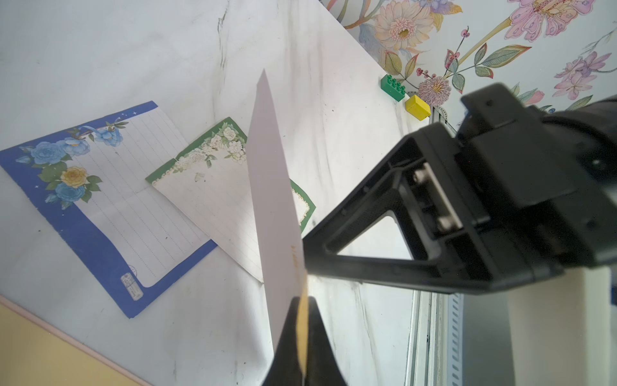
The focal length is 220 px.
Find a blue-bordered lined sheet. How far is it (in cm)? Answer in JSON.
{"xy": [133, 187], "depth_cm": 21.4}
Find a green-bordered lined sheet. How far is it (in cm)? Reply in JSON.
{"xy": [213, 194], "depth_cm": 24.9}
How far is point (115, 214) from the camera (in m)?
0.200
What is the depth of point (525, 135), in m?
0.080
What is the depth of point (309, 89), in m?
0.396
